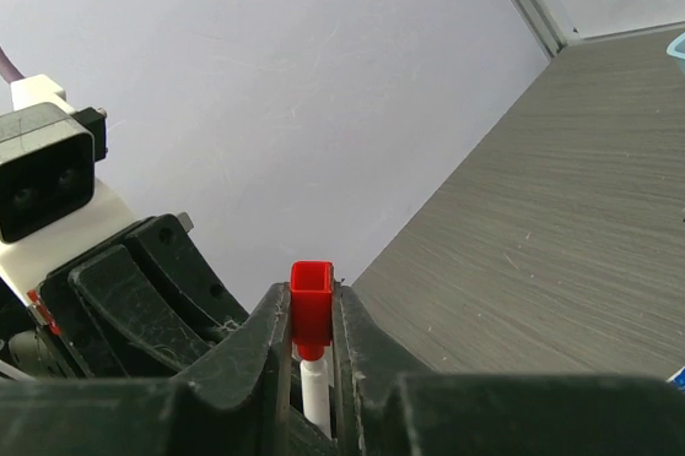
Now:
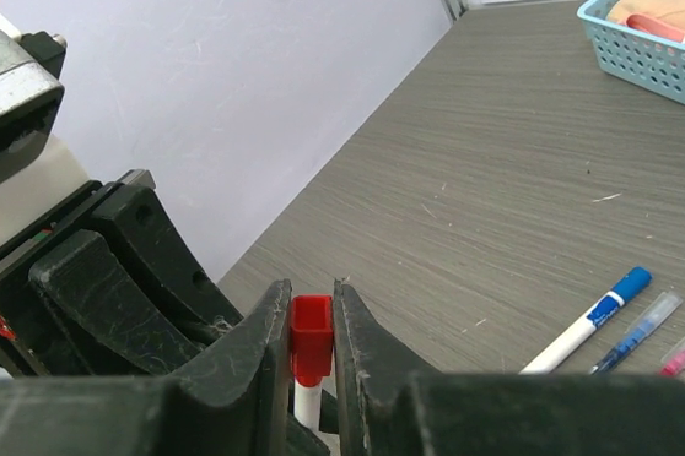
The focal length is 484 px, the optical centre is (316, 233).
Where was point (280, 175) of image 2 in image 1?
[374, 224]
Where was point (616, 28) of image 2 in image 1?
out of view
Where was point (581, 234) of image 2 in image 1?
[671, 290]
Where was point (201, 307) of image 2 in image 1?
moved
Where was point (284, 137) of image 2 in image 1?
[376, 188]
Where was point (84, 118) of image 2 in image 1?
[197, 183]
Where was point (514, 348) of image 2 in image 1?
hidden
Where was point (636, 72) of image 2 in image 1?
out of view
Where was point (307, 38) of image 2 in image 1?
[396, 93]
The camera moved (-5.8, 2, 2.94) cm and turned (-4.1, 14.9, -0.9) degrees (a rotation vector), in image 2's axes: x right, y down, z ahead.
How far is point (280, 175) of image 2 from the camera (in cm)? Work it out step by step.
Match in image 1: (374, 224)
Lens distortion: small
With the camera's turn undone = (374, 224) rotated by (4.1, -14.9, 0.9) degrees = (248, 189)
Disparity in x = 248 - 280 = -32 px
Pixels from centre = 248 - 316 = -68 px
Depth = (focal length * move right - pixels from centre * move ahead) / disparity = (484 * (-5.8) - (-68) * 2.94) / (-32) = (-2807.2 - (-199.92)) / (-32) = -2607.28 / (-32) = 81.5 cm
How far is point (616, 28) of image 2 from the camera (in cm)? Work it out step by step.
Match in image 1: out of view, so can't triangulate
Estimated depth ~ 47.9 cm
